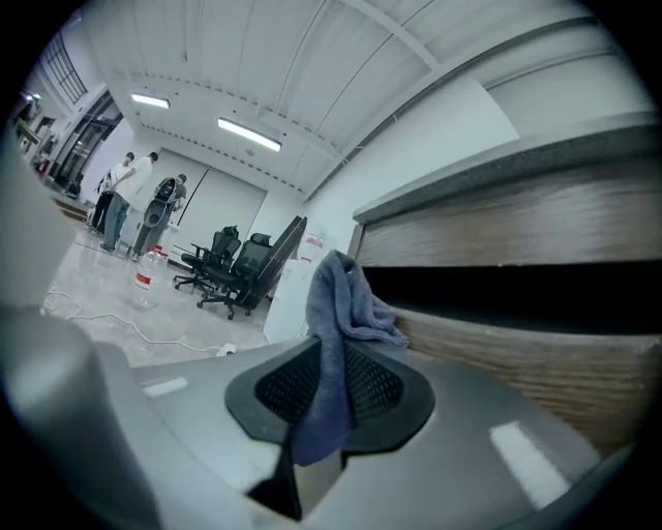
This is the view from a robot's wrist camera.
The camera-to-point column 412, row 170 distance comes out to 87.9 cm.
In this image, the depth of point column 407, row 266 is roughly 9.8 cm.
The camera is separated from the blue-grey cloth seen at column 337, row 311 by 10.0 cm.
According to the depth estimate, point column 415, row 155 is 88.6 cm from the camera.
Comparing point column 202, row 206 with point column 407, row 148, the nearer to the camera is point column 407, row 148.
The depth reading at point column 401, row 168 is 98.0 cm.
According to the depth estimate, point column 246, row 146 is 230.0 cm from the camera.
